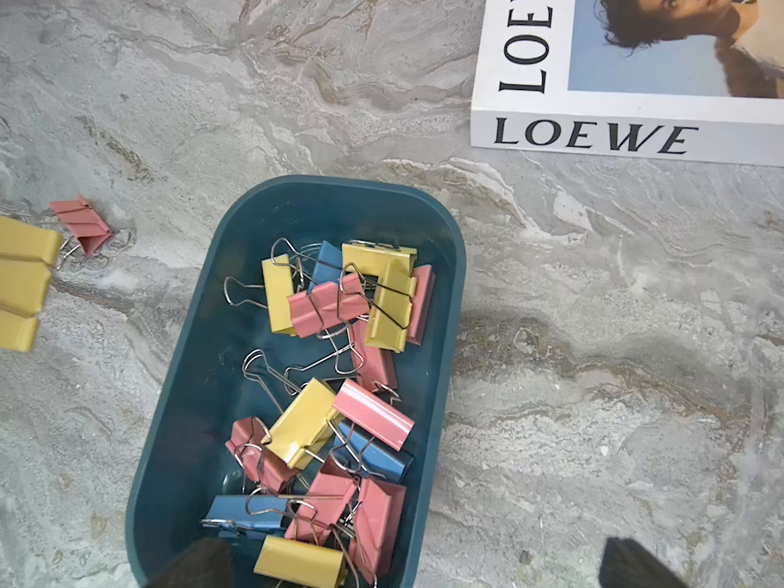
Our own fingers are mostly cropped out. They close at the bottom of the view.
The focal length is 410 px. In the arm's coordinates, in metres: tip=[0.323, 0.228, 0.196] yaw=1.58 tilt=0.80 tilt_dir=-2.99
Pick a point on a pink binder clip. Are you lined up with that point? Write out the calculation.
Pink binder clip: at (358, 403)
Spot straight below the gripper: (460, 505)
Offset right in the image ≈ -0.061 m
Offset up in the image ≈ 0.058 m
Image right, in the arm's axes = (cos(yaw), sin(yaw)) = (cos(1.58), sin(1.58)) = (-0.009, 1.000)
Image up, in the arm's axes = (-sin(yaw), cos(yaw)) = (-1.000, -0.009)
Move = offset right × image right + offset up × image up = -0.061 × (-0.009, 1.000) + 0.058 × (-1.000, -0.009) = (-0.057, -0.062) m
Goal = tip + move = (0.323, 0.228) + (-0.057, -0.062) = (0.266, 0.166) m
Length of the move = √((-0.057)² + (-0.062)²) = 0.084 m
Lined up (within 0.02 m)? 0.084 ≥ 0.02, so no
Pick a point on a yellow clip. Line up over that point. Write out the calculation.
Yellow clip: at (301, 432)
Spot straight below the gripper: (460, 505)
Offset right in the image ≈ -0.100 m
Offset up in the image ≈ 0.042 m
Image right, in the arm's axes = (cos(yaw), sin(yaw)) = (cos(1.58), sin(1.58)) = (-0.009, 1.000)
Image up, in the arm's axes = (-sin(yaw), cos(yaw)) = (-1.000, -0.009)
Move = offset right × image right + offset up × image up = -0.100 × (-0.009, 1.000) + 0.042 × (-1.000, -0.009) = (-0.041, -0.100) m
Goal = tip + move = (0.323, 0.228) + (-0.041, -0.100) = (0.282, 0.128) m
Length of the move = √((-0.041)² + (-0.100)²) = 0.108 m
Already lined up (within 0.02 m)? 0.108 ≥ 0.02, so no
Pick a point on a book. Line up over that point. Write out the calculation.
Book: at (693, 62)
Spot straight below the gripper: (460, 505)
Offset right in the image ≈ 0.172 m
Offset up in the image ≈ 0.273 m
Image right, in the arm's axes = (cos(yaw), sin(yaw)) = (cos(1.58), sin(1.58)) = (-0.009, 1.000)
Image up, in the arm's axes = (-sin(yaw), cos(yaw)) = (-1.000, -0.009)
Move = offset right × image right + offset up × image up = 0.172 × (-0.009, 1.000) + 0.273 × (-1.000, -0.009) = (-0.275, 0.170) m
Goal = tip + move = (0.323, 0.228) + (-0.275, 0.170) = (0.048, 0.398) m
Length of the move = √((-0.275)² + 0.170²) = 0.323 m
Already lined up (within 0.02 m)? 0.323 ≥ 0.02, so no
